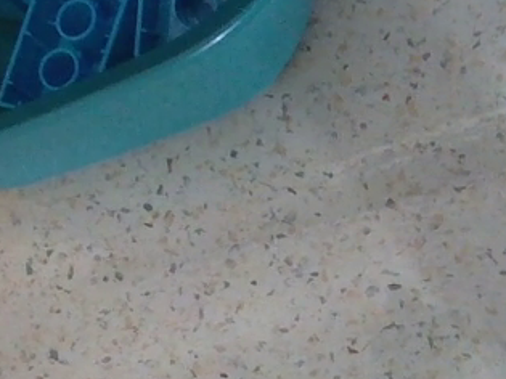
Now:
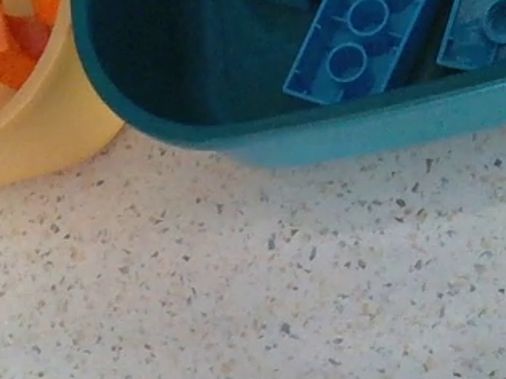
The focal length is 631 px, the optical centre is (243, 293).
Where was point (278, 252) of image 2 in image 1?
[37, 276]
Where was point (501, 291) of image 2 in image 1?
[254, 283]
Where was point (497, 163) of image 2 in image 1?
[233, 154]
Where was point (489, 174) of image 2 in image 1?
[227, 166]
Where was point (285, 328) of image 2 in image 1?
[53, 355]
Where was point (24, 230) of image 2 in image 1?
out of view
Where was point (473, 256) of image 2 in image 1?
[223, 251]
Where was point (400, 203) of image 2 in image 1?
[147, 207]
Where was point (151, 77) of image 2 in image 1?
out of view
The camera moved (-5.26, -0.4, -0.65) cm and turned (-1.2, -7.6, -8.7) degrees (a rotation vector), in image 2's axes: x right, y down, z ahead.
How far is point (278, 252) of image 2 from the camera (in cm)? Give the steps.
Same point in image 1: (37, 276)
Lens distortion: small
Without the rotation = (37, 276) rotated by (1.2, 7.6, 8.7) degrees = (131, 240)
Shift in x = 131 - 278 = -147 px
Pixels from centre = 131 - 243 = -112 px
Depth = (focal length * move right - pixels from centre * move ahead) / shift = (631 * (-5.26) - (-112) * (-0.65)) / (-147) = (-3319.06 - 72.8) / (-147) = -3391.86 / (-147) = 23.1 cm
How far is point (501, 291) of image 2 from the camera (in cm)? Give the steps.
Same point in image 1: (254, 283)
Lens distortion: small
Without the rotation = (254, 283) rotated by (1.2, 7.6, 8.7) degrees = (341, 278)
Shift in x = 341 - 501 = -160 px
Pixels from centre = 341 - 243 = 98 px
Depth = (focal length * move right - pixels from centre * move ahead) / shift = (631 * (-5.26) - 98 * (-0.65)) / (-160) = (-3319.06 - (-63.7)) / (-160) = -3255.36 / (-160) = 20.3 cm
